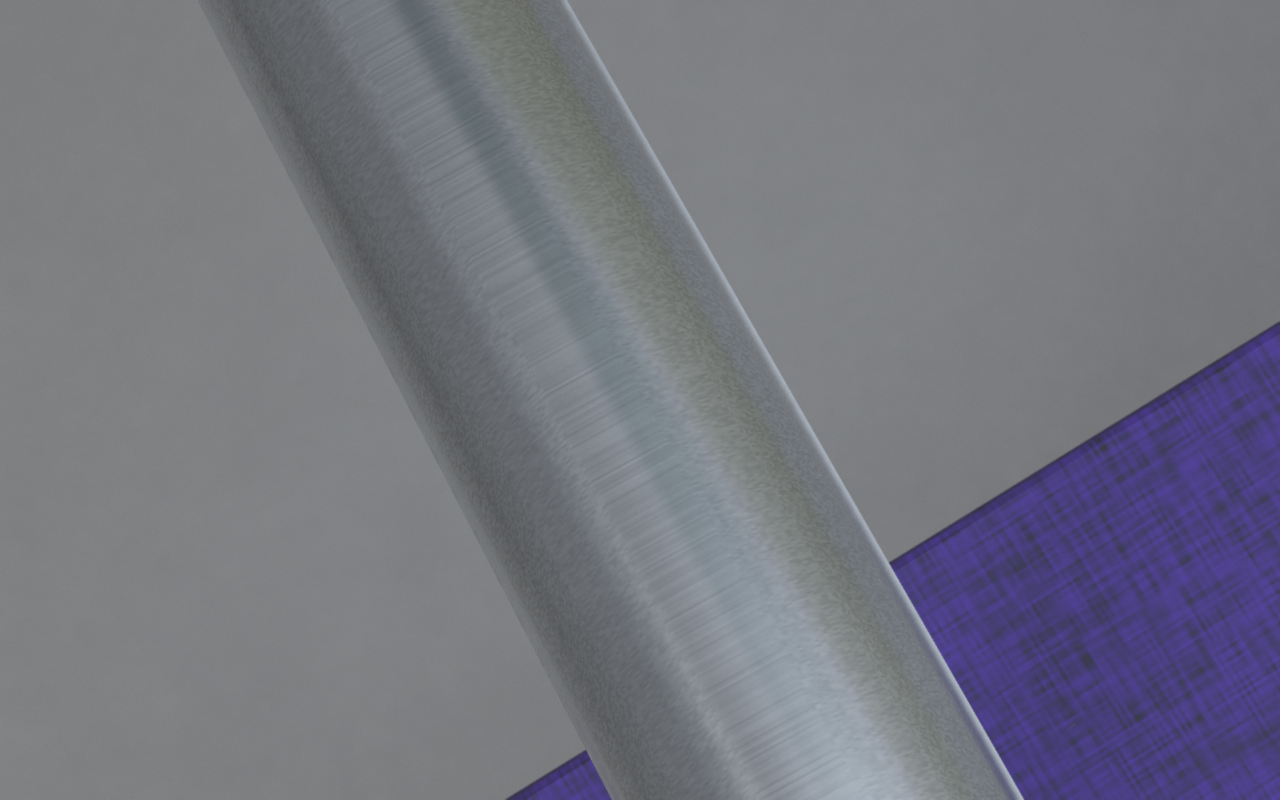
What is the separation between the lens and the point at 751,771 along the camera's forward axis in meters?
0.477

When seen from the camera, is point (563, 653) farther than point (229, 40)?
No

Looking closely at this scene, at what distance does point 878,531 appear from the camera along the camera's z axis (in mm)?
2072

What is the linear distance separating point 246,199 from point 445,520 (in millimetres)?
188

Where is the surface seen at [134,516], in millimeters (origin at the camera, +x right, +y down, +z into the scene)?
(-251, 58, 2072)

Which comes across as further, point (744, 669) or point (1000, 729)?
point (1000, 729)

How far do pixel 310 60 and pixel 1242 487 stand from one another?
641mm

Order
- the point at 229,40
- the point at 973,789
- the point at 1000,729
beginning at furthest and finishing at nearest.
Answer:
the point at 1000,729, the point at 229,40, the point at 973,789

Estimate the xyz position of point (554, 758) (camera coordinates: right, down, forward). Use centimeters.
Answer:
(-4.2, 17.8, 206.8)

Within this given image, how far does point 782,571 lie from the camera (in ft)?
1.604

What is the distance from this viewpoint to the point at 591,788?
44.56 inches

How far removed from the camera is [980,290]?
2.075 metres

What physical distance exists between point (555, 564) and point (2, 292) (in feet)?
5.280

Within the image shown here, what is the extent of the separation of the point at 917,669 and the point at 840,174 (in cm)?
159.7

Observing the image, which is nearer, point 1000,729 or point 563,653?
point 563,653

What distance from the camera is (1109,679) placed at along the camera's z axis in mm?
1133

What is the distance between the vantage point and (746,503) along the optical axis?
0.493 m

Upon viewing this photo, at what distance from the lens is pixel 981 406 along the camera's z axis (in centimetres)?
207.4

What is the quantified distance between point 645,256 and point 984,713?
636mm

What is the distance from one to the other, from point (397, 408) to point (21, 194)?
0.216 meters

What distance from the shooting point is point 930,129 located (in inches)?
81.81

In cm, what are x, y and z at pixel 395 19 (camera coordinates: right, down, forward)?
(-3.1, -4.8, 52.7)

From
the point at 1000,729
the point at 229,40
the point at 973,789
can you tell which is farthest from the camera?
the point at 1000,729
